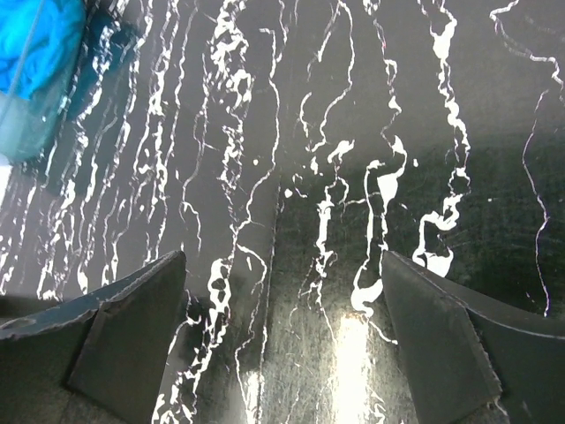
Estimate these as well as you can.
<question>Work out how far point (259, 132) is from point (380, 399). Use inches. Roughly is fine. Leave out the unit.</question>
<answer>9</answer>
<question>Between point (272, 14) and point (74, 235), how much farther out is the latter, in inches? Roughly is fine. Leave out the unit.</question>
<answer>4</answer>
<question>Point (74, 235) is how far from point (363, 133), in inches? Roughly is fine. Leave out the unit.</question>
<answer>15</answer>
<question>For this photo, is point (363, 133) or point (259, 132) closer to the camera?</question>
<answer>point (363, 133)</answer>
